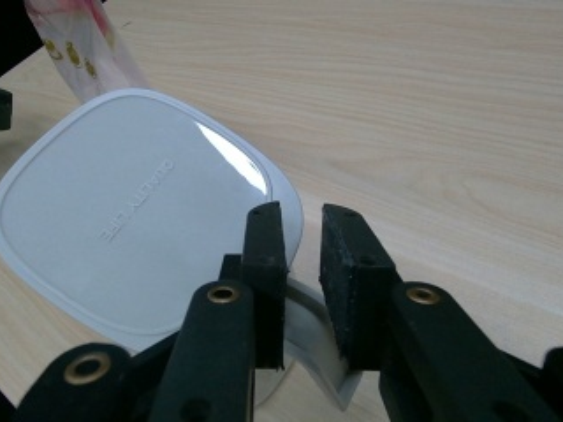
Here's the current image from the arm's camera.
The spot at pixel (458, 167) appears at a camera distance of 10.4 inches.
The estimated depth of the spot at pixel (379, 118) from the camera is 12.0 inches.
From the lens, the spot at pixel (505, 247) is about 8.8 inches away.
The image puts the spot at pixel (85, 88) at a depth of 8.7 inches.
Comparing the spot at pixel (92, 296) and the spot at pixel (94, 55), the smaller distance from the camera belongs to the spot at pixel (92, 296).
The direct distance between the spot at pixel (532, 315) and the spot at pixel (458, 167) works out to 4.1 inches.
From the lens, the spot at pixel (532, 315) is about 7.8 inches away.
